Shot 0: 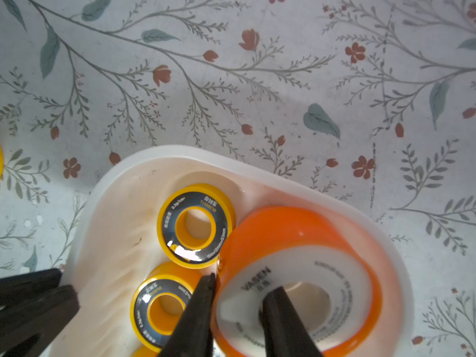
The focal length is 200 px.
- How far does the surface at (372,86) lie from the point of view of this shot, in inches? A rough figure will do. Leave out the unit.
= 6
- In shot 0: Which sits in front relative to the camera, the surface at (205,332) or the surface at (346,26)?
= surface at (205,332)
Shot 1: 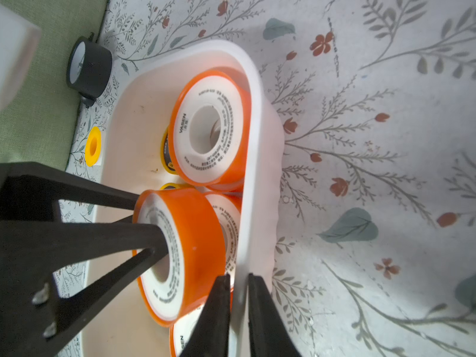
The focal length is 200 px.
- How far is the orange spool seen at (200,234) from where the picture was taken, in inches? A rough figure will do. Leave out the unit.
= 4
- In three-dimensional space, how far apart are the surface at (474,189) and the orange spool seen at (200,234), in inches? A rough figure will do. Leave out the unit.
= 6
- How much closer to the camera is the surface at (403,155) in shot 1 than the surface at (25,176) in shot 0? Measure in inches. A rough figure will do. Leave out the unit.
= 2
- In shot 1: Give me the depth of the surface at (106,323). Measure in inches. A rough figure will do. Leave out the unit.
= 7
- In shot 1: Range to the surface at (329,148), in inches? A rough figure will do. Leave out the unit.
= 5
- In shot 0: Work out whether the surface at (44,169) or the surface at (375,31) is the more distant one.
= surface at (44,169)
